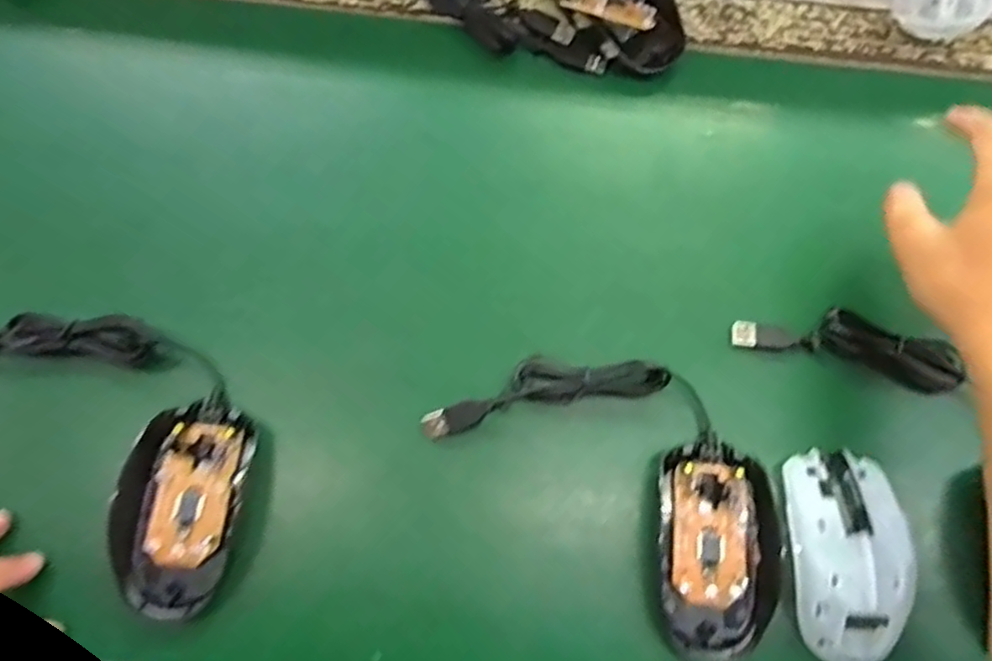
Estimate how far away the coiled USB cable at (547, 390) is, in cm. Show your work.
Endpoints: (421, 419), (667, 368)
Actual size ~ 13.7 cm
Size in the image = sqrt((667 - 421)**2 + (419 - 368)**2) = 251 px
Focal length ~ 660 px
Distance = focal length * actual size / size in the image = 660 * 13.7 / 251 = 36.0 cm
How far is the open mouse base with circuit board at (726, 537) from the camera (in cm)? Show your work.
Endpoints: (716, 439), (716, 660)
Actual size ~ 11.6 cm
Size in the image = 660 - 439 = 221 px
Distance = focal length * actual size / size in the image = 660 * 11.6 / 221 = 34.6 cm
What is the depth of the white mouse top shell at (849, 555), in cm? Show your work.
Endpoints: (842, 448), (865, 660)
Actual size ~ 10.9 cm
Size in the image = sqrt((865 - 842)**2 + (660 - 448)**2) = 213 px
Distance = focal length * actual size / size in the image = 660 * 10.9 / 213 = 33.8 cm
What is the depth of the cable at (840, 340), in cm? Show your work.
Endpoints: (736, 320), (966, 377)
Actual size ~ 13.7 cm
Size in the image = sqrt((966 - 736)**2 + (377 - 320)**2) = 237 px
Distance = focal length * actual size / size in the image = 660 * 13.7 / 237 = 38.2 cm
